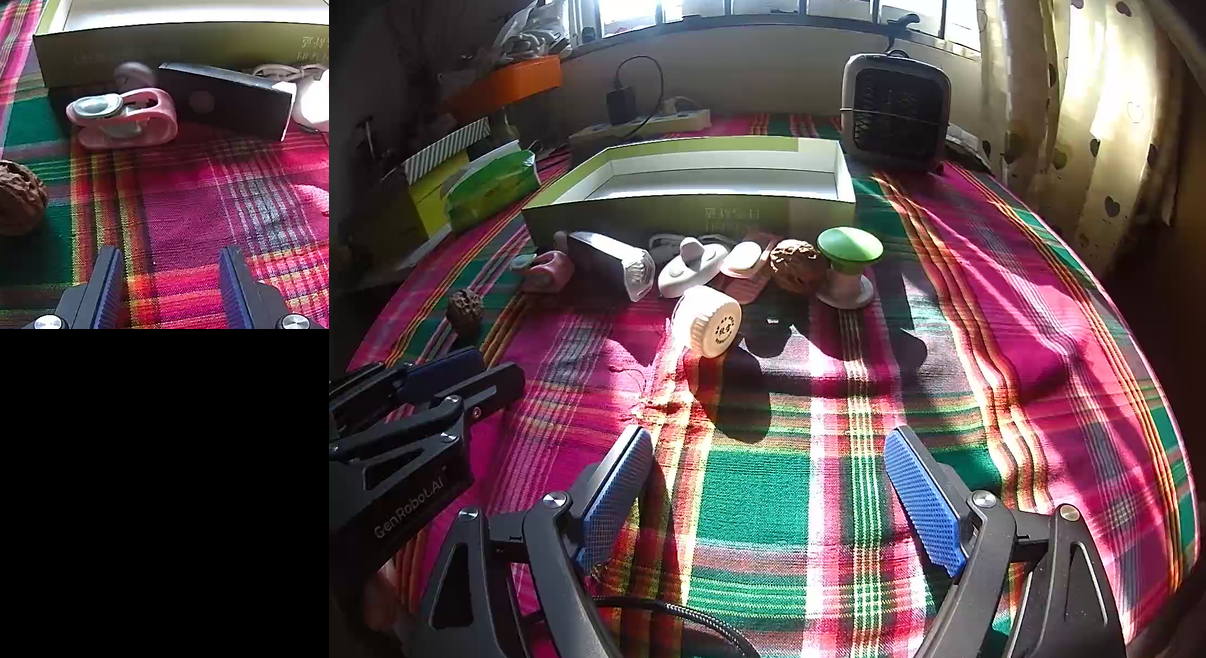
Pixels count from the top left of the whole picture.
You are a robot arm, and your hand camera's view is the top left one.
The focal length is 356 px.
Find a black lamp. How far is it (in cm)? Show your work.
Location: (228, 103)
Endpoints: (157, 82), (289, 115)
Size in pixels = √((289 − 157)² + (115 − 82)²) = 136 px
Actual size ≈ 6.6 cm
Depth = focal length × actual size ÷ size in pixels = 356 × 6.6 ÷ 136 = 17.3 cm
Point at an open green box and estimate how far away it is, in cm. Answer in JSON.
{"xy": [205, 45], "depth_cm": 18.6}
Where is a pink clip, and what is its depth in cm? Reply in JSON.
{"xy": [122, 117], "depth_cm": 15.3}
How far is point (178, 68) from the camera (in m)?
0.165
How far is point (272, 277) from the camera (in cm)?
12.3
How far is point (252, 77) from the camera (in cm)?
16.3
